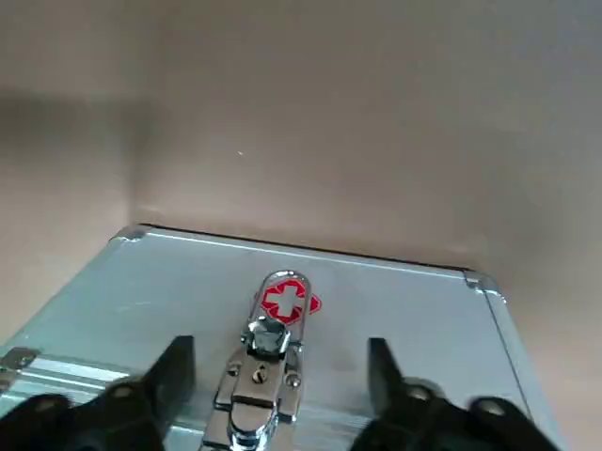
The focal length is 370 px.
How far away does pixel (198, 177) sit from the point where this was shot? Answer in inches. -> 8.8 inches
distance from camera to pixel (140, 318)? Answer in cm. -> 17.7 centimeters
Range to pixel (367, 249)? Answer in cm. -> 23.5 centimeters
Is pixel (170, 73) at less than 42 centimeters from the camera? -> yes
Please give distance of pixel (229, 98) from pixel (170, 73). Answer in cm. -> 3.3 centimeters
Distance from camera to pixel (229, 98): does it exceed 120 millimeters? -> yes
